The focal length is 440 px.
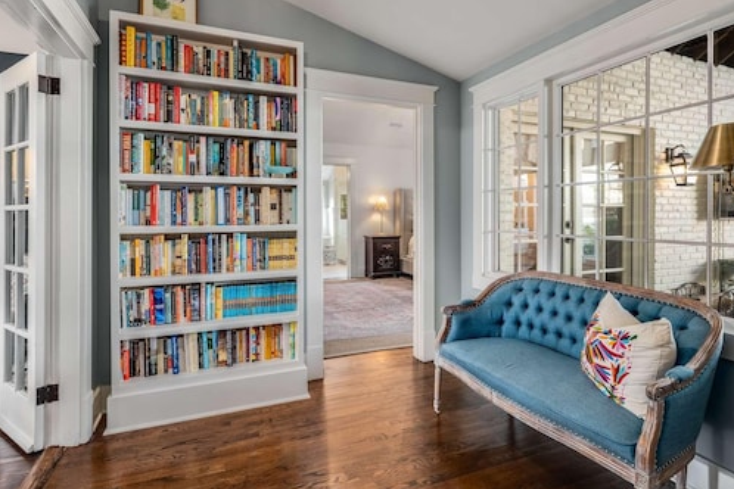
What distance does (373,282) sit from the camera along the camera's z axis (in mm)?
7610

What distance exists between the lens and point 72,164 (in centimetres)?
231

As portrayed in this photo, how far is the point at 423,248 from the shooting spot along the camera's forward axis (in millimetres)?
3620

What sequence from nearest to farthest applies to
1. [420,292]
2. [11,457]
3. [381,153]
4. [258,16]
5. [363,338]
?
[11,457] → [258,16] → [420,292] → [363,338] → [381,153]

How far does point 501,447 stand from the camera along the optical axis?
2384mm

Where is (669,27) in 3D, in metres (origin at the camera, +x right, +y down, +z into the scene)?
(1.47, -1.05, 2.03)

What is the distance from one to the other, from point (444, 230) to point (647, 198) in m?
1.62

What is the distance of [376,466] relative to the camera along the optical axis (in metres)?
2.21

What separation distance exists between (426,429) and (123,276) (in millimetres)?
1974

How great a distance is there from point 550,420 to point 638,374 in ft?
1.37

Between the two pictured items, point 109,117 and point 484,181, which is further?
point 484,181

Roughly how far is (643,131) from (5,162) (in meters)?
3.58

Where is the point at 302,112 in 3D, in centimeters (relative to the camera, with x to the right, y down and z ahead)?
(-44, -91, 295)

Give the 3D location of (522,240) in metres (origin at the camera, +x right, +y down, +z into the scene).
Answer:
(1.16, -0.03, 3.24)

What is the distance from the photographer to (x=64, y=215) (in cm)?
231

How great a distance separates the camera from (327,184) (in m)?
8.66

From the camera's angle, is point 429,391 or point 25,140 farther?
point 429,391

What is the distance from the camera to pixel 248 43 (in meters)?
2.82

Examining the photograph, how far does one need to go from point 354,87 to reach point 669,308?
2.46m

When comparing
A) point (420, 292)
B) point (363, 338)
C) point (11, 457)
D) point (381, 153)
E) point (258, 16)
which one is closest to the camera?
point (11, 457)

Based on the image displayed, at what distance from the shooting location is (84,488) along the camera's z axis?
81.8 inches

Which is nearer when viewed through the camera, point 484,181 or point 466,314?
point 466,314

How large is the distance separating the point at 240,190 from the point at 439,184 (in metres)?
1.66
